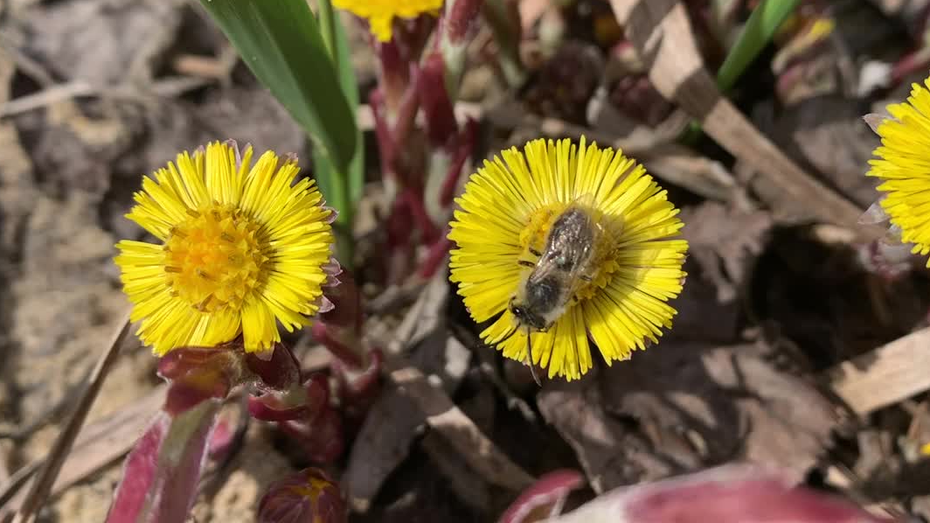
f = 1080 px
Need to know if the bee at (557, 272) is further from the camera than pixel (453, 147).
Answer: No
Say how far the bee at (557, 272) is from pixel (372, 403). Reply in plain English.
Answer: They're about 3.8 centimetres apart.
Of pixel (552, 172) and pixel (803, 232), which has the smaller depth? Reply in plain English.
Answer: Pixel (552, 172) is nearer the lens.
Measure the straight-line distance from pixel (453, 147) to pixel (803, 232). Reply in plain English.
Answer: Just about 5.0 centimetres.
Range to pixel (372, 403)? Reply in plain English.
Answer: Maybe 13.3 centimetres.
